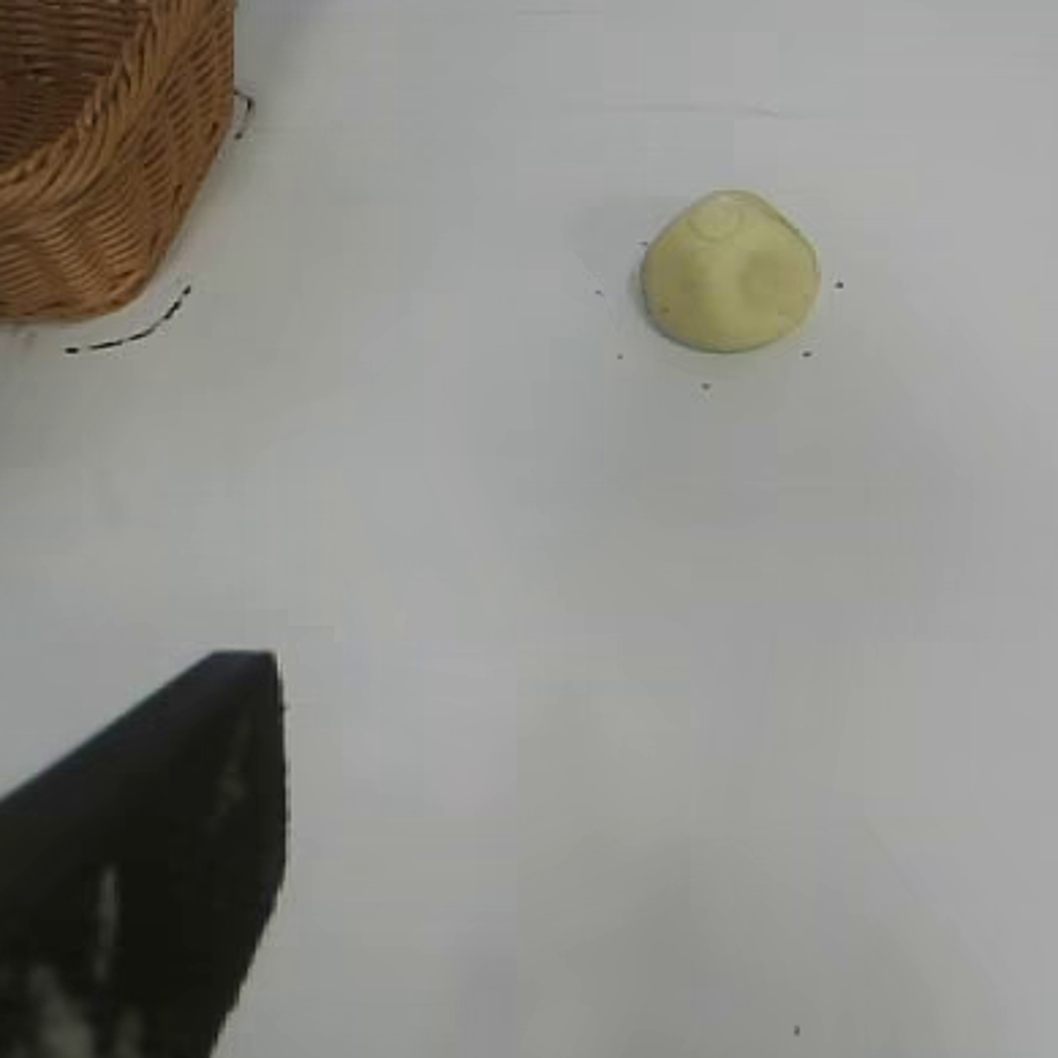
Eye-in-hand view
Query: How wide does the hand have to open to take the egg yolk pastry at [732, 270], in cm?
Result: It's about 5.7 cm across.
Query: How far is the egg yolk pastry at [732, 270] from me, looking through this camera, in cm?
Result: The depth is 46.8 cm.
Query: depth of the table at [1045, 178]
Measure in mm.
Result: Its depth is about 546 mm.
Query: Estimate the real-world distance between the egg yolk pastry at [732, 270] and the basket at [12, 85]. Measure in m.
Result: It's about 0.333 m.
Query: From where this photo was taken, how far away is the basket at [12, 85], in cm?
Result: The depth is 58.7 cm.
